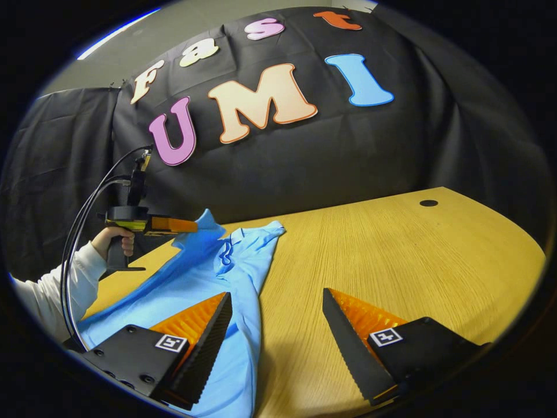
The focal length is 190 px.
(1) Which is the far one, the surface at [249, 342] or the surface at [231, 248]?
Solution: The surface at [231, 248] is further.
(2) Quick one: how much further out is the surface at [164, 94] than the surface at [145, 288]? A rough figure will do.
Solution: Around 304 mm deeper.
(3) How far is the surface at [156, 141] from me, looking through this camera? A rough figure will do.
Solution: About 677 mm from the camera.
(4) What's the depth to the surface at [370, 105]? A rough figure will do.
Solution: About 463 mm from the camera.
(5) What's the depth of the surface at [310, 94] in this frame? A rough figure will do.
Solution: It's 506 mm away.
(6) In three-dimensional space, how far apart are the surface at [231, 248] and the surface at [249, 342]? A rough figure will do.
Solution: About 316 mm, straight-line.
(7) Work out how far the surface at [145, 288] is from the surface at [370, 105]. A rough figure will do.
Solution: It comes to 853 mm.
